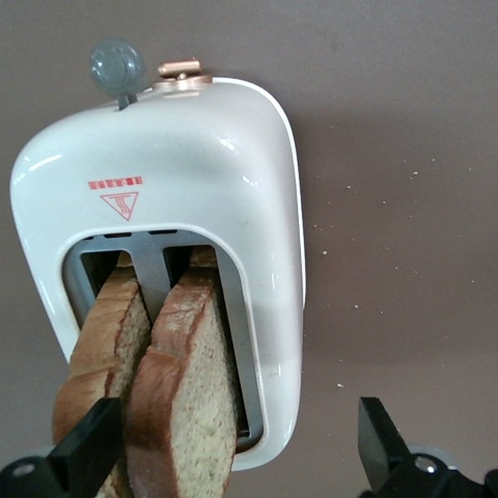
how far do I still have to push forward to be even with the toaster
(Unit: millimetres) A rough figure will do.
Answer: approximately 10 mm
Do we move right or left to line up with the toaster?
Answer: left
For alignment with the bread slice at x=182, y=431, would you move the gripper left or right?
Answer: left
